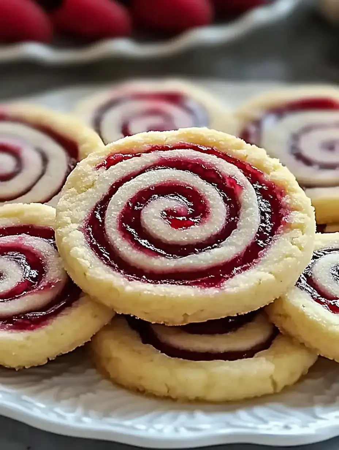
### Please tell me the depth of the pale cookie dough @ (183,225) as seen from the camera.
25.5 centimetres

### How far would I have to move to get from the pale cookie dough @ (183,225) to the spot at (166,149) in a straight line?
2.7 centimetres

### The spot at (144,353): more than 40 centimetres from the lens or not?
no

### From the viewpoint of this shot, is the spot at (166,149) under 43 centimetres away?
yes

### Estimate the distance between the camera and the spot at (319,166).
29.9 centimetres

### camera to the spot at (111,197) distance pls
26.2 centimetres

